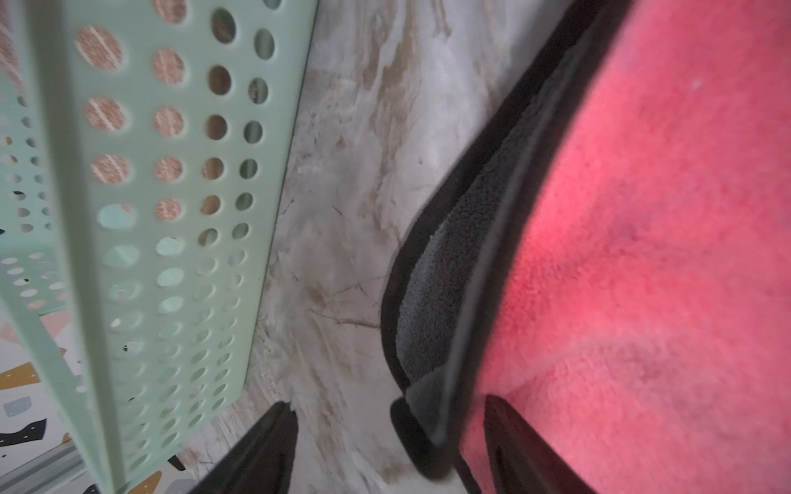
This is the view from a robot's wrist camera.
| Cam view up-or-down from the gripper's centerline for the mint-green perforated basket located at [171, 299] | up |
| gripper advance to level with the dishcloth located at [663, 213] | 0.7 cm |
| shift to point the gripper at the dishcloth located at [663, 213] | right: 7.1 cm / up: 6.4 cm |
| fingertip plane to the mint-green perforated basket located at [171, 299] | 3.0 cm |
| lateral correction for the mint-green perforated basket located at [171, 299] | left: 9.0 cm |
